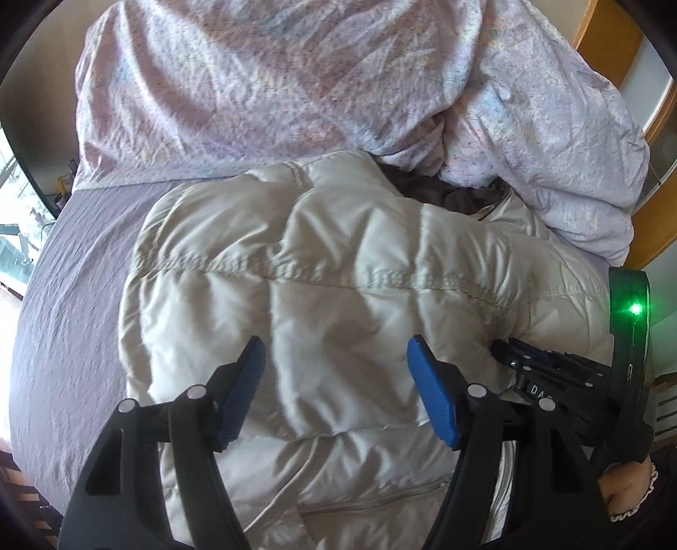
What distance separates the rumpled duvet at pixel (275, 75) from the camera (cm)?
~20.3 centimetres.

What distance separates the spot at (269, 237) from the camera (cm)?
~17.1 centimetres.

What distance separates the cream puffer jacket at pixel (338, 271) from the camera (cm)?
~17.1 centimetres.

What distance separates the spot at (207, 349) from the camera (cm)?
~13.0 centimetres.

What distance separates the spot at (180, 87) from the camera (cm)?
~20.4 centimetres.

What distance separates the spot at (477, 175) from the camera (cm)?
~29.7 centimetres.

